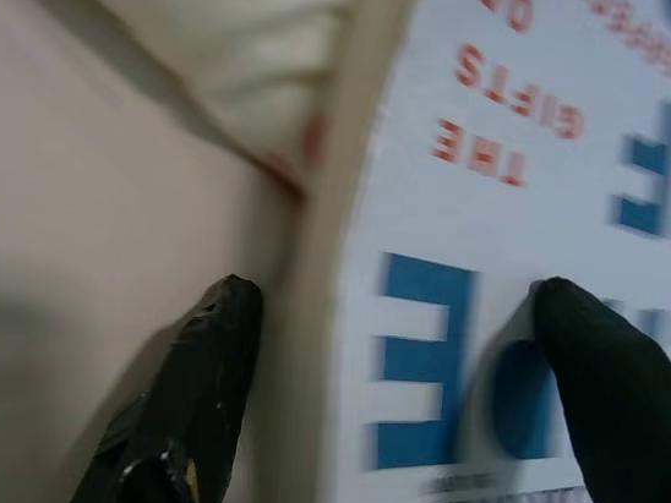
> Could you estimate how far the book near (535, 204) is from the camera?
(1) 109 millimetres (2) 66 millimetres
1
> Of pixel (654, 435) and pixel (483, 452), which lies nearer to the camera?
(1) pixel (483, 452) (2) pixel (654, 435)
2
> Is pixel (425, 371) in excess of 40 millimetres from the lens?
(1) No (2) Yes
2
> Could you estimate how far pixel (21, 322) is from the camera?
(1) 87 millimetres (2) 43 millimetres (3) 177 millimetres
1
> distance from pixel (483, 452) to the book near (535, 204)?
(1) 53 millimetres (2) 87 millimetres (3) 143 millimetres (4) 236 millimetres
1
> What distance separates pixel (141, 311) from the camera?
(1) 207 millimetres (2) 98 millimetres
2
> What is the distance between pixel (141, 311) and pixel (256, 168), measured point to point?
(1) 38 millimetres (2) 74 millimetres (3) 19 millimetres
1
